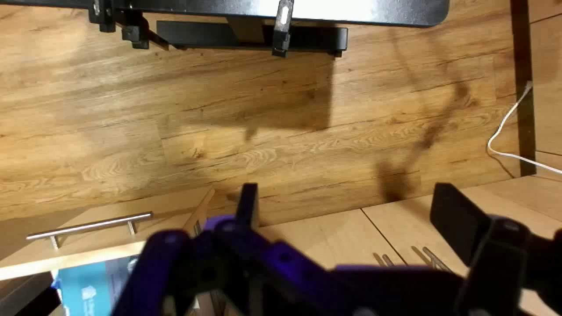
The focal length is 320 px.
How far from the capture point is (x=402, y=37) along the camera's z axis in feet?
3.836

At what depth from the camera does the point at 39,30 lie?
1.059m

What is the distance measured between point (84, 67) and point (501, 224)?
4.170 ft

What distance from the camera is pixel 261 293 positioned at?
97 millimetres

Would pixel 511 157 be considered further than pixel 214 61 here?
Yes

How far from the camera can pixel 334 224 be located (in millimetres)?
1028

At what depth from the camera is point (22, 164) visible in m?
1.129

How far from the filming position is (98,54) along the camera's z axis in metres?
1.084

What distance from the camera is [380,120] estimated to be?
1224 millimetres

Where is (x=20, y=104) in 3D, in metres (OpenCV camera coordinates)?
(-0.893, -0.184, 1.095)

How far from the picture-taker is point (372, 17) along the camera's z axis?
45.9 cm

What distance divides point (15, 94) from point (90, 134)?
0.266 metres

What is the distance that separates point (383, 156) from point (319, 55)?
45.6cm

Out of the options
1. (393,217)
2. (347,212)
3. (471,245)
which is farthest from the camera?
(347,212)

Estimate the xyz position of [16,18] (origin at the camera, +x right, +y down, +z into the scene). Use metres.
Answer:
(-0.870, -0.457, 1.049)

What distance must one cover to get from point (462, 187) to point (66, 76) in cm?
152.1

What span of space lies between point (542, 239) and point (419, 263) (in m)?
0.707

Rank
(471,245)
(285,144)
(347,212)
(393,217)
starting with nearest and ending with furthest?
(471,245) → (393,217) → (347,212) → (285,144)

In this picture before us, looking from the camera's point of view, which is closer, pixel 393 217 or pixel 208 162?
pixel 393 217

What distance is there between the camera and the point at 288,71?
1161 millimetres

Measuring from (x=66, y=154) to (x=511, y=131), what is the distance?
1661mm

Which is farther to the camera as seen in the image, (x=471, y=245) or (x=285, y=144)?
(x=285, y=144)

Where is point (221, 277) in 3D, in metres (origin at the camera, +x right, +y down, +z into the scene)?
(-0.022, 0.043, 0.116)
